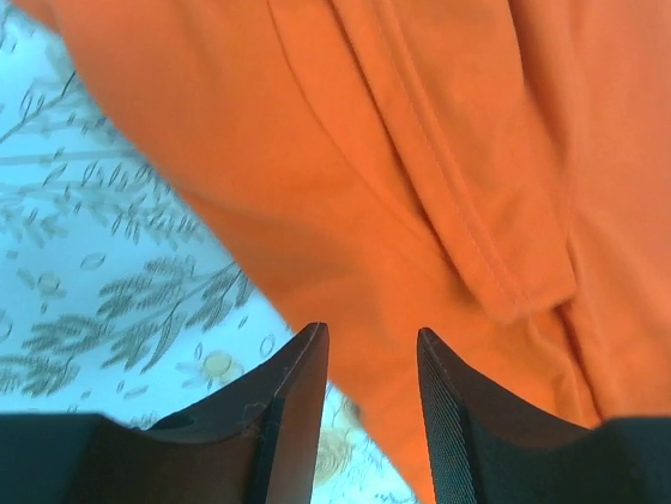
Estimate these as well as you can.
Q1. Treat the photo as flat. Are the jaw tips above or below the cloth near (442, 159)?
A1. below

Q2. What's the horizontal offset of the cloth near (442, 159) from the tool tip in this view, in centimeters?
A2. 2.7 cm to the right

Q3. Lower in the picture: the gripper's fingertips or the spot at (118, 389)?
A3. the spot at (118, 389)

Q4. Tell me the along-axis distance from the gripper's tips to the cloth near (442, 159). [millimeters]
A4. approximately 62 mm

